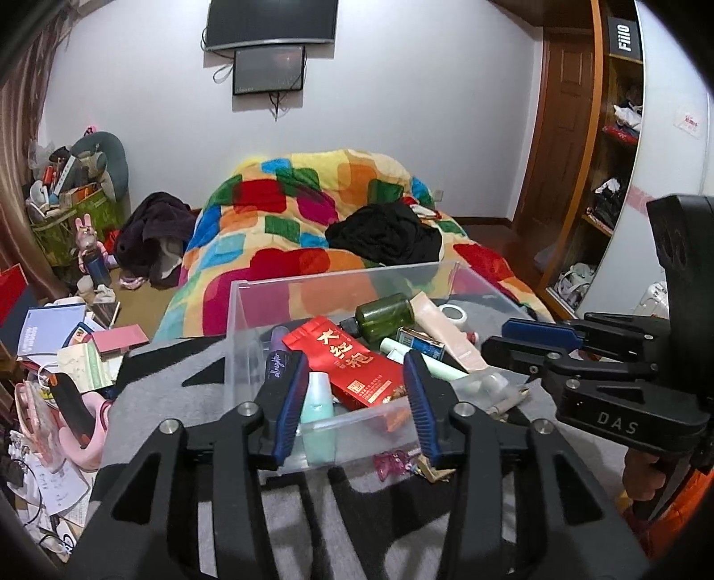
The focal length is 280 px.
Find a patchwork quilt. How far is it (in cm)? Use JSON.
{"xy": [261, 226], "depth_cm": 66.5}
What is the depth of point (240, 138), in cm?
135.0
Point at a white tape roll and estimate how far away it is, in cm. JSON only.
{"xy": [454, 312], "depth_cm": 30.9}
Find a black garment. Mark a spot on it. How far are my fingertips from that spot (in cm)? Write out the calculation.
Where the fingertips would meet: pixel (357, 359), depth ≈ 13.1 cm
Black garment: pixel (388, 234), depth ≈ 72.5 cm
Forward = object depth − fingertip depth = 72.5 − 13.1 = 59.4 cm
Right of the fingertips ≈ 8.2 cm
Down from the fingertips ≈ -17.9 cm
Distance = √(forward² + right² + down²) = √(59.4² + 8.2² + (-17.9)²) = 62.6 cm
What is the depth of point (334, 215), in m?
0.837
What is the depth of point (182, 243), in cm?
75.7
